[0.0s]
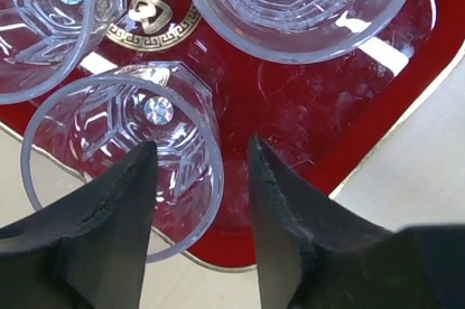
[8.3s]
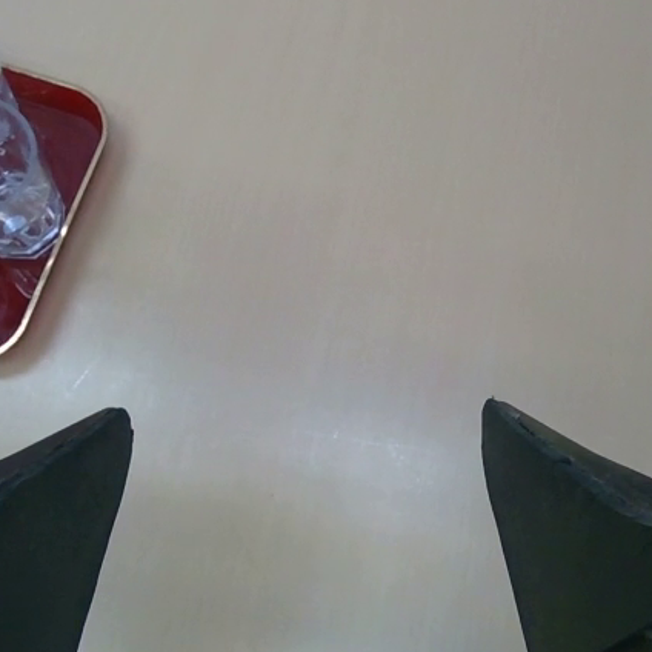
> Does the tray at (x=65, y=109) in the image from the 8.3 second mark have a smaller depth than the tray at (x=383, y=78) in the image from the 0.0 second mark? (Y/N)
N.
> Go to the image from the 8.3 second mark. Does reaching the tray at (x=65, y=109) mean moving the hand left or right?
Left.
